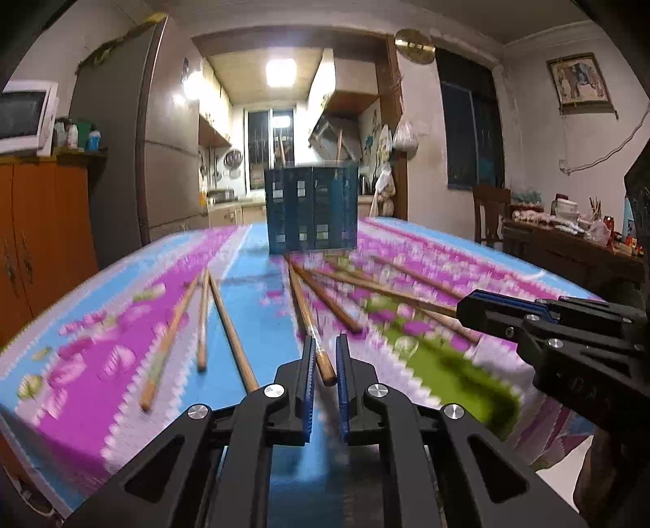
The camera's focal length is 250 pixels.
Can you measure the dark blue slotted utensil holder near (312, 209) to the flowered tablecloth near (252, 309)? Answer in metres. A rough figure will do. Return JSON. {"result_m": 0.20}
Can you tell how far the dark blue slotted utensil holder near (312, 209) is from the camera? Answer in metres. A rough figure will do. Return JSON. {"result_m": 0.37}
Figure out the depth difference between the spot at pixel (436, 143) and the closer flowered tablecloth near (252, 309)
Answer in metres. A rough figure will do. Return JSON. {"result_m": 1.27}
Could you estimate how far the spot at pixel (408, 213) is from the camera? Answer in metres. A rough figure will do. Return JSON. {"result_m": 1.59}
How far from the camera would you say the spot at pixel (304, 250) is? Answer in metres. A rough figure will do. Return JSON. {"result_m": 0.39}
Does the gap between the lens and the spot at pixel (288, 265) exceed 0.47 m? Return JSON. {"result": false}
